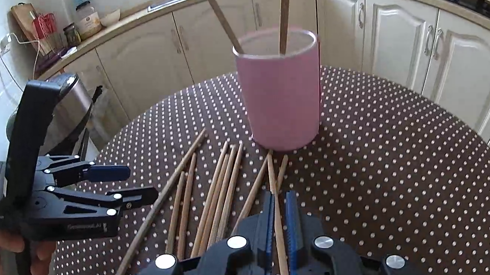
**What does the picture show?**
Grippers work over a round table where thin wooden sticks lie beside a pink cup.

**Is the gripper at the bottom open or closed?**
Nearly closed, around a stick

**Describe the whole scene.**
A round table with a dark, white-dotted tablecloth stands in a kitchen with cream cabinets. A pink cup with a couple of sticks in it sits on the table, and more thin wooden sticks lie in front of it. One black gripper reaches in from the bottom, and another, held by a hand, is at the left.

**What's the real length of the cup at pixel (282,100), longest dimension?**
13.7 centimeters

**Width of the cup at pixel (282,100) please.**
7.8 centimeters

